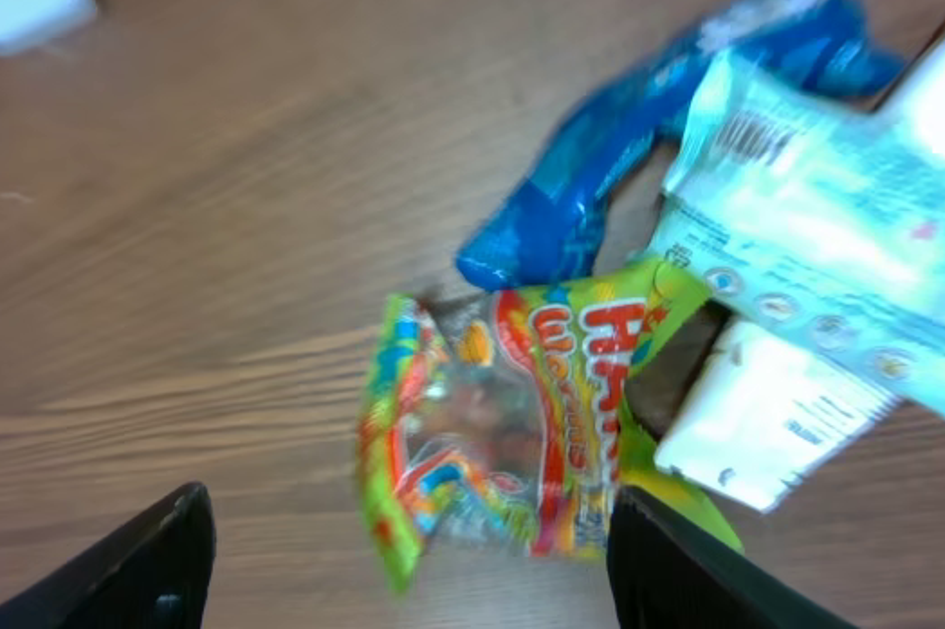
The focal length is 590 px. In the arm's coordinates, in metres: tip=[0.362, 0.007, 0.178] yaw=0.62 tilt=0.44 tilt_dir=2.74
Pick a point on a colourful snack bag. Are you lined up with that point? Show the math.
Colourful snack bag: pixel (504, 442)
Where the gripper would land: (499, 365)
Offset right in the image: about 0.002 m
Offset up in the image: about -0.035 m
Image right, in the arm's axes = (cos(yaw), sin(yaw)) = (cos(0.62), sin(0.62)) = (0.814, 0.581)
Image up, in the arm's axes = (-sin(yaw), cos(yaw)) = (-0.581, 0.814)
Move = offset right * image right + offset up * image up = 0.002 * (0.814, 0.581) + (-0.035) * (-0.581, 0.814) = (0.022, -0.027) m
New position = tip + move = (0.362, 0.007) + (0.022, -0.027) = (0.384, -0.020) m
Distance to move = sqrt(0.022^2 + (-0.027)^2) = 0.035 m
Lined up (within 0.02 m)? 0.035 >= 0.02, so no
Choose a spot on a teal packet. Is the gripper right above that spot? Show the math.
Teal packet: pixel (828, 222)
Where the gripper would land: (499, 365)
Offset right in the image: about 0.108 m
Offset up in the image: about 0.056 m
Image right, in the arm's axes = (cos(yaw), sin(yaw)) = (cos(0.62), sin(0.62)) = (0.814, 0.581)
Image up, in the arm's axes = (-sin(yaw), cos(yaw)) = (-0.581, 0.814)
Move = offset right * image right + offset up * image up = 0.108 * (0.814, 0.581) + 0.056 * (-0.581, 0.814) = (0.055, 0.108) m
New position = tip + move = (0.362, 0.007) + (0.055, 0.108) = (0.417, 0.115) m
Distance to move = sqrt(0.055^2 + 0.108^2) = 0.121 m
Lined up (within 0.02 m)? 0.121 >= 0.02, so no
